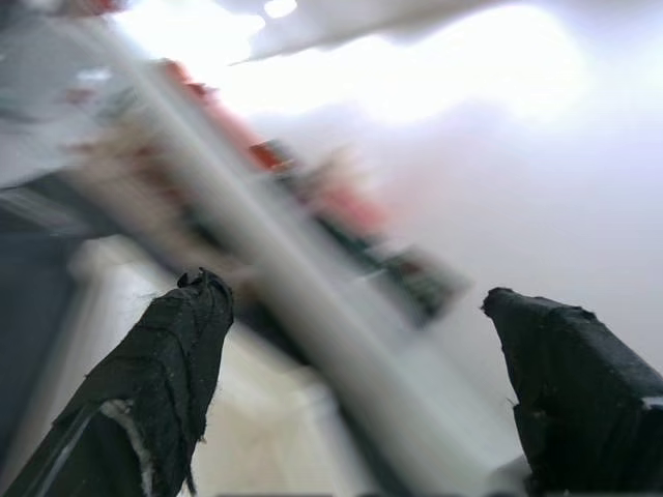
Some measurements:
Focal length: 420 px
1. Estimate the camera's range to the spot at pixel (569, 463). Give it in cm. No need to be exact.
7 cm
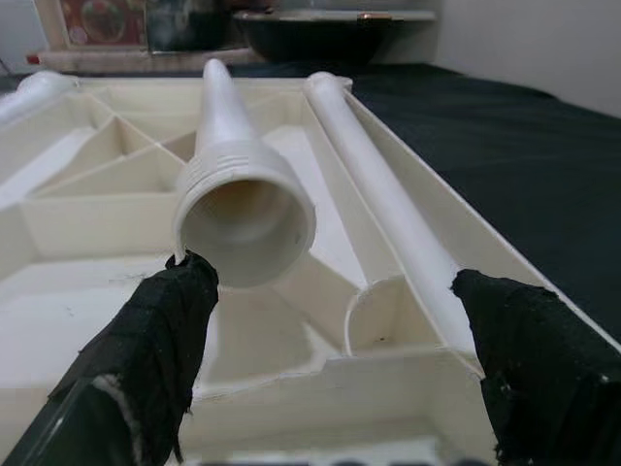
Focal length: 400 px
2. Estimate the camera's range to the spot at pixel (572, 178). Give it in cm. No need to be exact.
32 cm
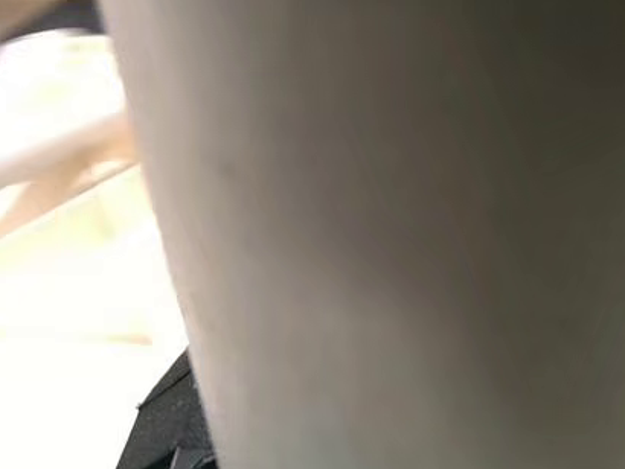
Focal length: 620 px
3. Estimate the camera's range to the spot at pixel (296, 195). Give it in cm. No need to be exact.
5 cm
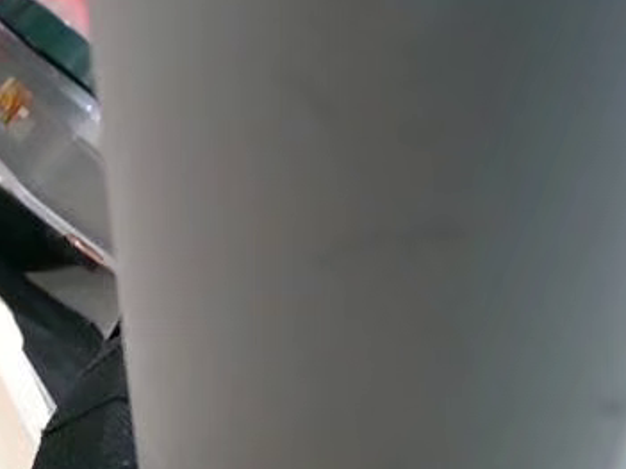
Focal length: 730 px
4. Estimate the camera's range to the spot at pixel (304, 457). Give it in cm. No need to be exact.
6 cm
